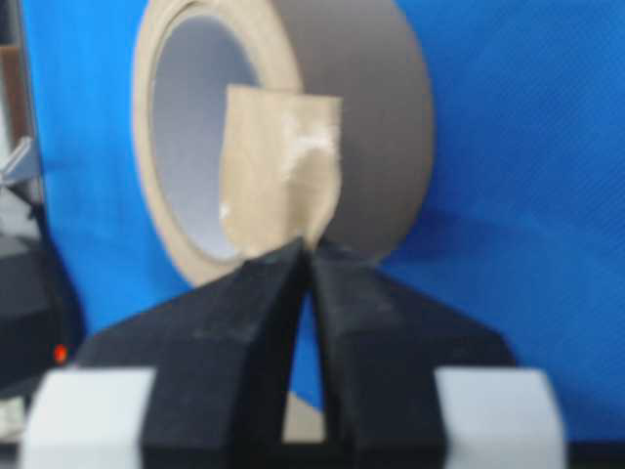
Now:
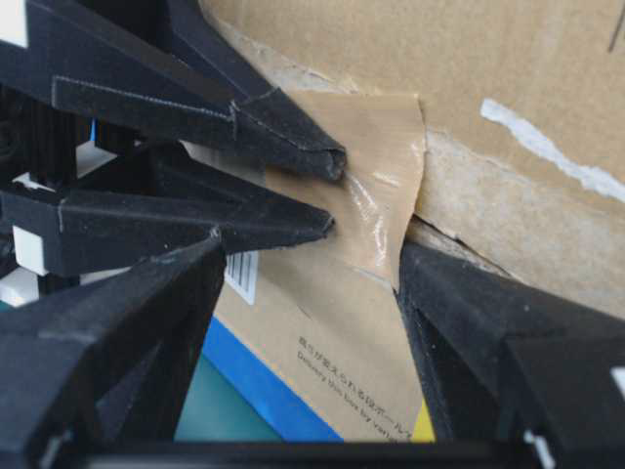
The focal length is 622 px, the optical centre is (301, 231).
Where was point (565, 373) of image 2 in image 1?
on the gripper
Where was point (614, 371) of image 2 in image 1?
moved
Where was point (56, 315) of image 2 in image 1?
on the gripper
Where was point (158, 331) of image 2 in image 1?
on the gripper
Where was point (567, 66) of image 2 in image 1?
out of view
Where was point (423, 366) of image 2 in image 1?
on the gripper
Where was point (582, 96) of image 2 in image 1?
out of view
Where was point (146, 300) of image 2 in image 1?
on the gripper
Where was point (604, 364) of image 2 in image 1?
on the gripper
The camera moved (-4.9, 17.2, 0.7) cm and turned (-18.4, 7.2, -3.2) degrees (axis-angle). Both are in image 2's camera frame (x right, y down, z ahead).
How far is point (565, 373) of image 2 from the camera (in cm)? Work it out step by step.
Same point in image 1: it moves with the camera, so can't triangulate
Estimated depth ~ 7.4 cm
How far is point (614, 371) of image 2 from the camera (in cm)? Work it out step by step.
Same point in image 1: it moved, so can't triangulate
Estimated depth ~ 7.4 cm
